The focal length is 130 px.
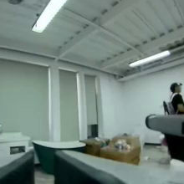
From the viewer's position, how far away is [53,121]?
291.7 centimetres

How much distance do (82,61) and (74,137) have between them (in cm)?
216.5

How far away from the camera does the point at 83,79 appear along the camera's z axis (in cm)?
394.4

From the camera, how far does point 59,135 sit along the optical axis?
2945mm

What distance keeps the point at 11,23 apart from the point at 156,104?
4.904 m

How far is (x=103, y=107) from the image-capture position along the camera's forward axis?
14.349 feet

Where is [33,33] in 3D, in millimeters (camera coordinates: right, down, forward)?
(-1113, -1229, 2267)

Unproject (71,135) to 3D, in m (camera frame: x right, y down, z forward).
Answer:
(-0.503, 1.171, 3.353)

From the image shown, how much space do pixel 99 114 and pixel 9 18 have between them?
3679 mm

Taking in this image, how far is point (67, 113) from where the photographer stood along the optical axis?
3.380m

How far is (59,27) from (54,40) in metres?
0.491

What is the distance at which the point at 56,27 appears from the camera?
7.471ft

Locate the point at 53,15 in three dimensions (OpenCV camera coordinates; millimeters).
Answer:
(-446, -1057, 1526)

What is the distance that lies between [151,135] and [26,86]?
14.449 feet

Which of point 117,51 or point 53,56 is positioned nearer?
point 53,56

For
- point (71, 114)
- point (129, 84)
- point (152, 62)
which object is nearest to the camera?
point (71, 114)

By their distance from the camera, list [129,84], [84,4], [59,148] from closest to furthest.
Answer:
[84,4]
[59,148]
[129,84]

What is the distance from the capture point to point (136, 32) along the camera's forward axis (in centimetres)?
286.0

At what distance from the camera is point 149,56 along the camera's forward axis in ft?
12.057

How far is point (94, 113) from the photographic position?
166.38 inches

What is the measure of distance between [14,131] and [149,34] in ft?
12.530

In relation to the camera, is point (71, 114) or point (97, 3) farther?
point (71, 114)
